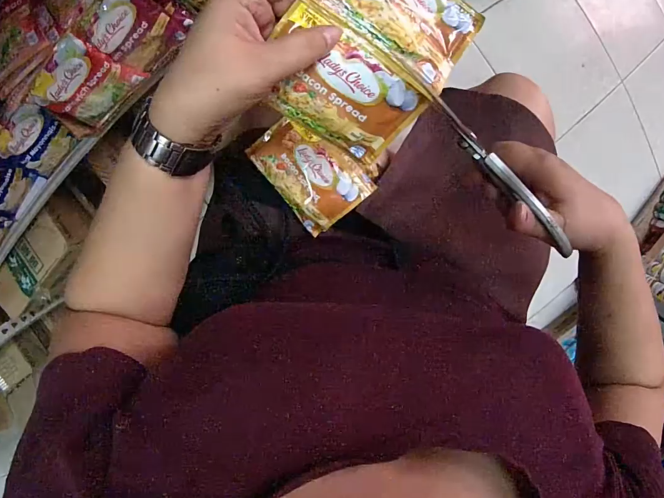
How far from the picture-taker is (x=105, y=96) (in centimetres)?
34.6

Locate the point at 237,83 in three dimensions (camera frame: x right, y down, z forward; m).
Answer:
(-0.049, -0.085, 0.182)

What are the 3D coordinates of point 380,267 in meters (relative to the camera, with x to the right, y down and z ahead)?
(0.045, 0.017, 0.351)

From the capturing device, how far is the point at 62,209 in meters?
0.526

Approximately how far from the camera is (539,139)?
397mm

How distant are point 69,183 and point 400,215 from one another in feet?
1.703

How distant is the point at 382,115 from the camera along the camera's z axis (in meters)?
0.236

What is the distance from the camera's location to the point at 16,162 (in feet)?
1.187

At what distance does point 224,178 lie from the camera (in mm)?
406

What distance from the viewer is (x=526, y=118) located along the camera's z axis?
0.395 metres

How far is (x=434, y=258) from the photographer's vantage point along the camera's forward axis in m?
0.351

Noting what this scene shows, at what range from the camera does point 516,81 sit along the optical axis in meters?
0.404

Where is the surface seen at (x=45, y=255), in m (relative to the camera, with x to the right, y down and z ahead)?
(-0.501, 0.028, 0.536)
